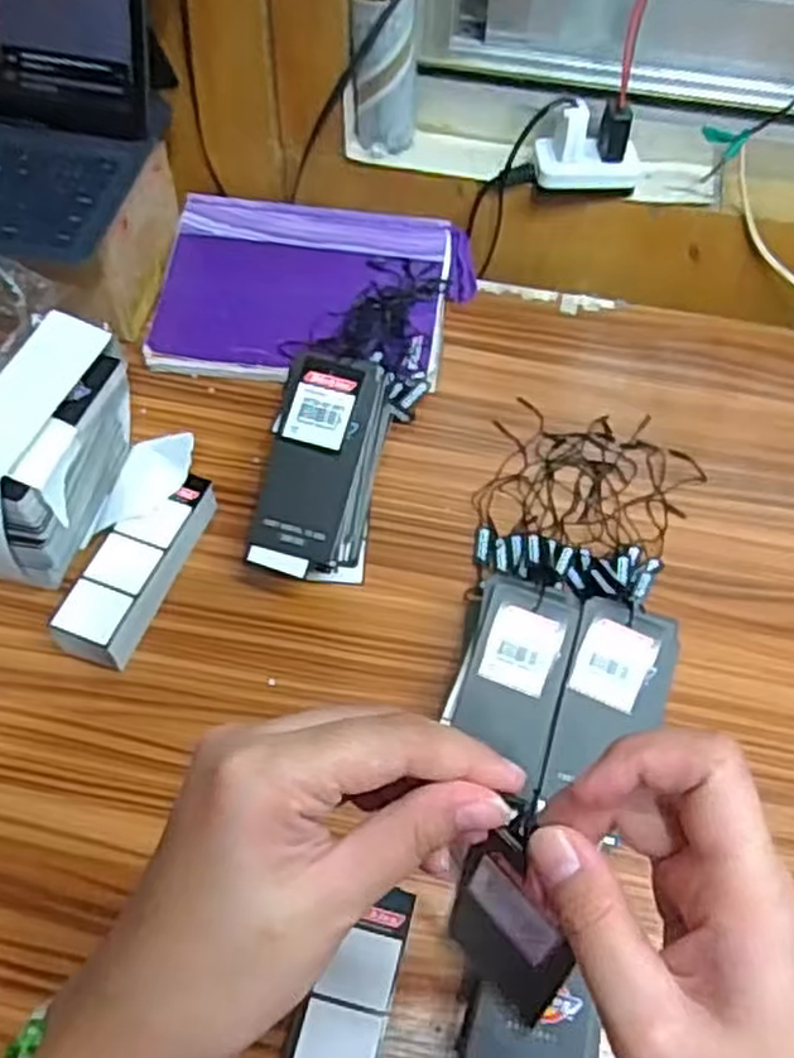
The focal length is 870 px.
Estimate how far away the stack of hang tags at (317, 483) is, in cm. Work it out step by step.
Endpoints: (339, 359), (301, 579)
True span ~ 13.3 cm
Span in the image = sqrt((339 - 301)**2 + (579 - 359)**2) = 223 px
Distance from the camera = focal length * true span / span in the image = 870 * 13.3 / 223 = 51.9 cm
